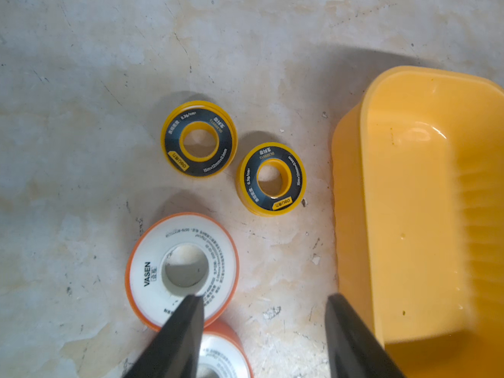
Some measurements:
Q1. Along the approach axis only, how far from the fingertips to the white spool at <183, 268>? Tell me briefly.
A1. Around 7.5 cm forward.

Q2. How far to the left or right of where the gripper is pointing is the white spool at <183, 268>? Tell me briefly.
A2. 6.5 cm to the left, roughly.

